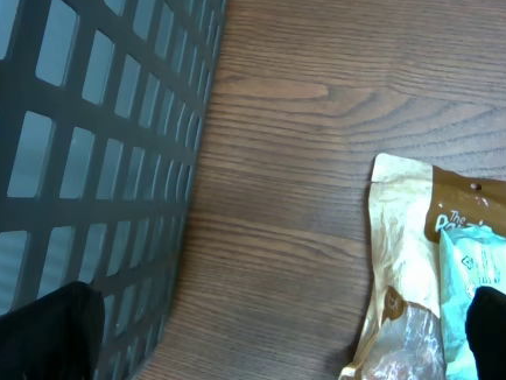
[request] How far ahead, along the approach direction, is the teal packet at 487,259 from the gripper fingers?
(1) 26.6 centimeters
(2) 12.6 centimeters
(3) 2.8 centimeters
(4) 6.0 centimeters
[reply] 2
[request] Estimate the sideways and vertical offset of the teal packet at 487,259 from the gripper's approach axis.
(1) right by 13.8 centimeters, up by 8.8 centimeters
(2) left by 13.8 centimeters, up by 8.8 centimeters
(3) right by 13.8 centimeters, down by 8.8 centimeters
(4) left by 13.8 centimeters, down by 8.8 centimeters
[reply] 3
